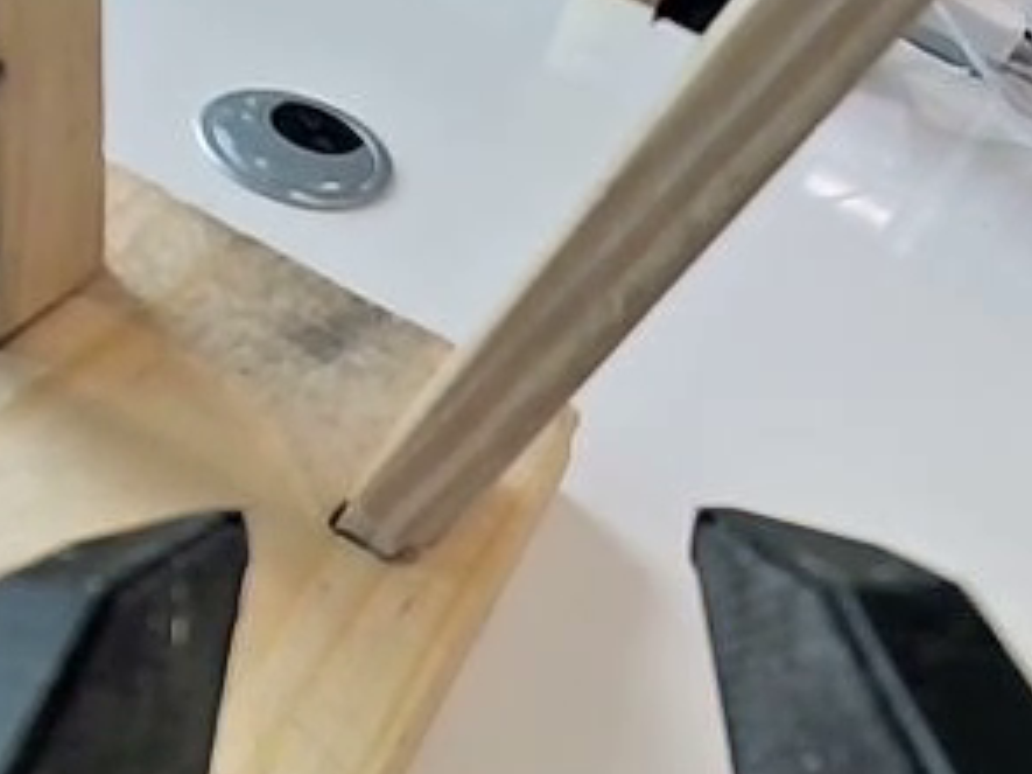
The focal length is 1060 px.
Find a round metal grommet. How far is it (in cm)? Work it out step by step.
Position in the image: (295, 148)
Edge pixels: (201, 126), (391, 174)
Size in the image = sqrt((391 - 201)^2 + (174 - 126)^2) = 196 px
True size ≈ 5.7 cm
Depth = focal length * true size / size in the image = 1060 * 5.7 / 196 = 30.8 cm
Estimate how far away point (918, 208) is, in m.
0.442
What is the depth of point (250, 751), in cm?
16.2
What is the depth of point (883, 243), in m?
0.407
